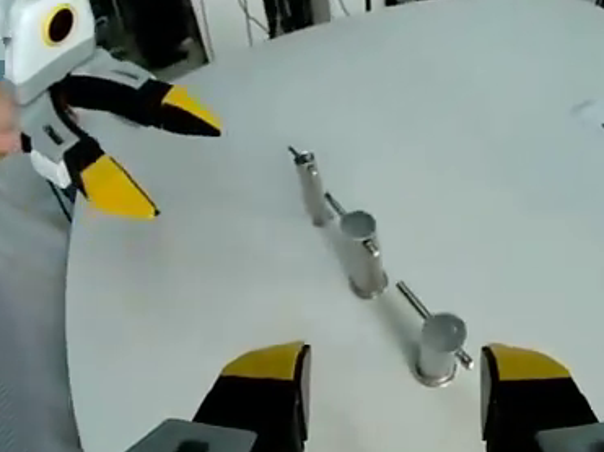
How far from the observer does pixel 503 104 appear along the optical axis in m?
0.311

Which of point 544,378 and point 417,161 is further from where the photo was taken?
point 417,161

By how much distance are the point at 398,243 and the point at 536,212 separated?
114 mm

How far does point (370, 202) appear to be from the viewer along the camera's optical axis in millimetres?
269

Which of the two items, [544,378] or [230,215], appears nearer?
[544,378]

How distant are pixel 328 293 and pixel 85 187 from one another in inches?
6.56

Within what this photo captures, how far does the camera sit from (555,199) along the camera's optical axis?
0.735 ft

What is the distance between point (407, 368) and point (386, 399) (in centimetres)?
2.3

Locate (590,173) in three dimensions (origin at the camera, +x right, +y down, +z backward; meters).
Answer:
(0.255, -0.044, -0.228)

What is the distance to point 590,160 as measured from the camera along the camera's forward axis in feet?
0.776

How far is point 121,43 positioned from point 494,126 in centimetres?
444.7

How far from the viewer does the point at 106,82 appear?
0.661ft

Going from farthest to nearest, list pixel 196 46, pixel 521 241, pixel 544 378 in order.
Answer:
pixel 196 46 > pixel 521 241 > pixel 544 378

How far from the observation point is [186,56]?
110.42 inches

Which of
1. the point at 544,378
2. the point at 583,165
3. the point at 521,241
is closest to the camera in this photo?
the point at 544,378

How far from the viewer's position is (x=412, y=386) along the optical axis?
0.177 m

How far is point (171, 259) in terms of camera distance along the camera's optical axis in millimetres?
279

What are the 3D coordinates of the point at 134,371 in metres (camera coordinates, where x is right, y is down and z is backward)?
(-0.130, 0.108, -0.222)

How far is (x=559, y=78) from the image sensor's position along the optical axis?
0.326m

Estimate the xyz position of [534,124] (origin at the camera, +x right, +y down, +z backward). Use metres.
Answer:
(0.232, -0.102, -0.282)

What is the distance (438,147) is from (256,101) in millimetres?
233

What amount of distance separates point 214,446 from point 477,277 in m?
0.198

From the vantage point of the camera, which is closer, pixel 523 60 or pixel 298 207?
pixel 298 207
